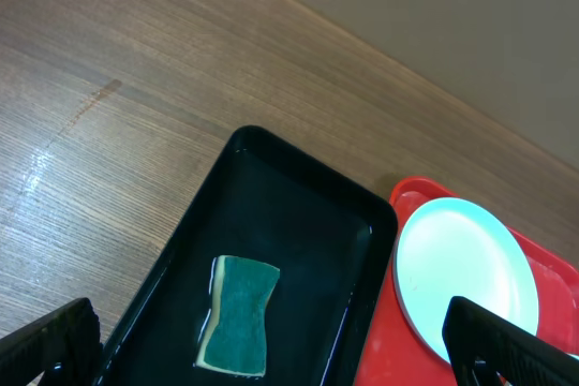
Input: does the gripper need to shift right to line up with the plate located at (460, 258)
(yes/no)
Output: yes
Input: to point at the green sponge located at (232, 354) how must the gripper move in left right and up down
(Unit: m) Positive means right and down.
Output: (-0.030, +0.158)
Input: Where's the red tray located at (398, 362) relative to the claw, left or right?
Output: right
Input: How much lateral travel brings the tool tip in line with the black tray located at (279, 212) (m)? Use signs: + is right.
Output: +0.008
